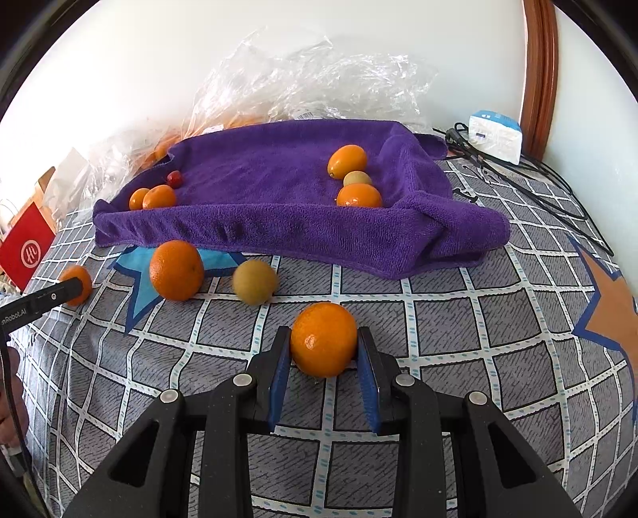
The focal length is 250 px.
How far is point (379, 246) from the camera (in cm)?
14.2
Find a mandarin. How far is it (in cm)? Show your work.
Location: (324, 330)
Edge pixels: (323, 301), (323, 377)
Apparent span = 377 − 301 = 76 px
Actual span ≈ 3.4 cm
Depth = focal length × actual span ÷ apparent span = 250 × 3.4 ÷ 76 = 11.2 cm
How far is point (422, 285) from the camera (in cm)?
14.3
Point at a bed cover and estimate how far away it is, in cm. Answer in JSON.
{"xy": [490, 328], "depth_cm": 11.4}
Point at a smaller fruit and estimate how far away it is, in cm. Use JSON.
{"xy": [160, 197], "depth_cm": 20.3}
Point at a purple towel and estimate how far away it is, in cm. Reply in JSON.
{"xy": [258, 189], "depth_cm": 22.5}
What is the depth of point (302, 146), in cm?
29.1
